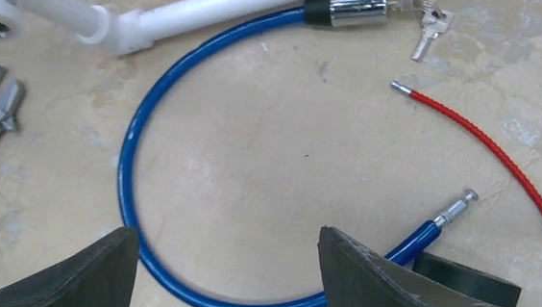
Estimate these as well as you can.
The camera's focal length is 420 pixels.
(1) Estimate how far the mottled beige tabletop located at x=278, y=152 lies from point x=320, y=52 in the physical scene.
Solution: 0.085 m.
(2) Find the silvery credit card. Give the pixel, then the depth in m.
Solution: No silvery credit card visible.
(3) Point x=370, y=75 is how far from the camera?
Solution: 0.320 m.
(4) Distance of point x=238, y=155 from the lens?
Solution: 0.335 m.
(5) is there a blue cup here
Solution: No.
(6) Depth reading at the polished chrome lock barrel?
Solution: 0.311 m.
